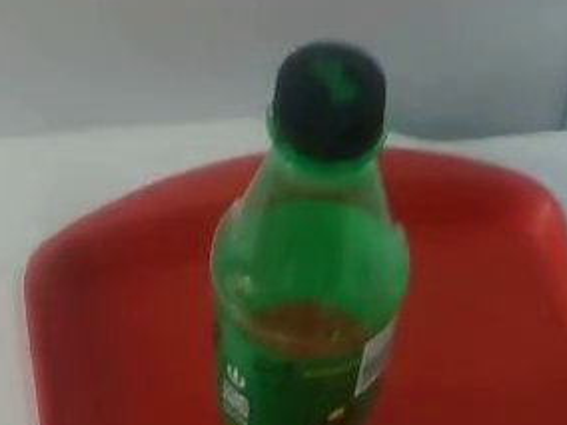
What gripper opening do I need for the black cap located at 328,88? Around 2.8 centimetres.
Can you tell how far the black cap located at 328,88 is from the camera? Around 30.0 centimetres.
